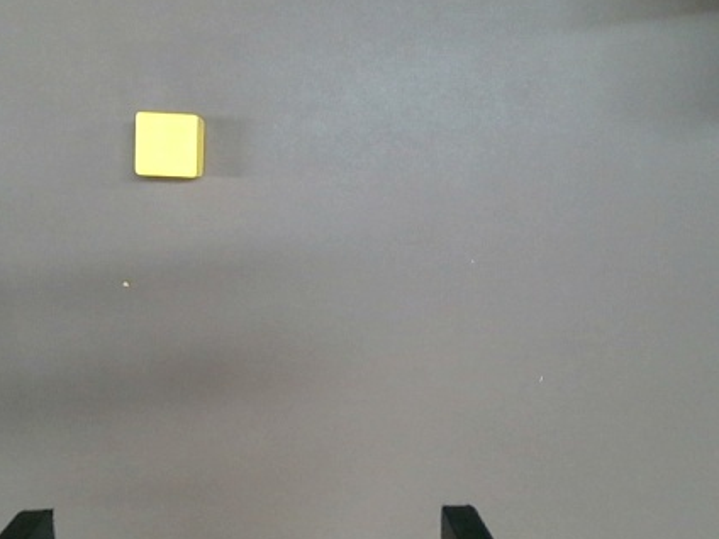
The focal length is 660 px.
the block or the spot at <475, 256> nearer camera - The block
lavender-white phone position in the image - Not found
the spot at <172, 190> z distance from camera - 56.6 centimetres
the spot at <401, 455> distance from viewpoint - 62.0 centimetres
